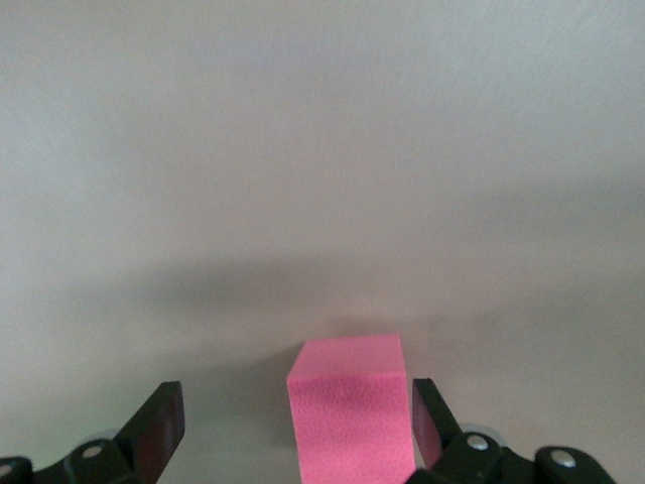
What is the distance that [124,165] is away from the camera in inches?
9.50

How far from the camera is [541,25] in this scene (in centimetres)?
19.8

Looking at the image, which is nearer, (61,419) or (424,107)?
(424,107)

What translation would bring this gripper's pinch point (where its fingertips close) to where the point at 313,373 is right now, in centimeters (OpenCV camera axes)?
(0.5, 0.3, 2.3)

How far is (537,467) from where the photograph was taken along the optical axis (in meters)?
0.10

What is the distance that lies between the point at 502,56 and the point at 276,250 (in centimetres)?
16.4

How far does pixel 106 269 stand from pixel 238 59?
160mm

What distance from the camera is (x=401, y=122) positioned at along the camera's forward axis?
21.6cm

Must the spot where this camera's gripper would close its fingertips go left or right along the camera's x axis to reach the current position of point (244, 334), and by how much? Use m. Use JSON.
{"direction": "left", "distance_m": 0.042}

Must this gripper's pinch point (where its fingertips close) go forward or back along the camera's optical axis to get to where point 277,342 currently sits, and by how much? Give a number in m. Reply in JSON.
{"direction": "forward", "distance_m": 0.090}

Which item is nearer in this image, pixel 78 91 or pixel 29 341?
pixel 78 91

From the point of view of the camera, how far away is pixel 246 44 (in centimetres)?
21.7

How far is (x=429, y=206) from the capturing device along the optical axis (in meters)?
0.22

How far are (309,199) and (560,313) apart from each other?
16.3 cm

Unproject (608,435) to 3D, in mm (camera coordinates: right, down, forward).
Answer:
(177, 120, 242)

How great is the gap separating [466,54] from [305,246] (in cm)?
13.7

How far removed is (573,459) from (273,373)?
0.19m

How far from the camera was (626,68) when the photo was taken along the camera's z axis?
19.7cm

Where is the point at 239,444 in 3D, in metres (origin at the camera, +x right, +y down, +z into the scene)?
(-0.061, 0.143, 0.276)

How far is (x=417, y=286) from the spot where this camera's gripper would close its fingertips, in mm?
103

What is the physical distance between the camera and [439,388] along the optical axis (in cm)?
24.8

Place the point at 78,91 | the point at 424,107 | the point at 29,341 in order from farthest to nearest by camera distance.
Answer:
the point at 29,341
the point at 78,91
the point at 424,107

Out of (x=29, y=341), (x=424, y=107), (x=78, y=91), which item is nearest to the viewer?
(x=424, y=107)

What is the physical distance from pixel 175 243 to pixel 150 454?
0.15m

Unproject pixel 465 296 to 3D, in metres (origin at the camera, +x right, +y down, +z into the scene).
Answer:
(0.084, 0.032, 0.233)

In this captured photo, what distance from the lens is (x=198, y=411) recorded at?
0.899 ft

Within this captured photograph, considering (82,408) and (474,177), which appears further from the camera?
(82,408)
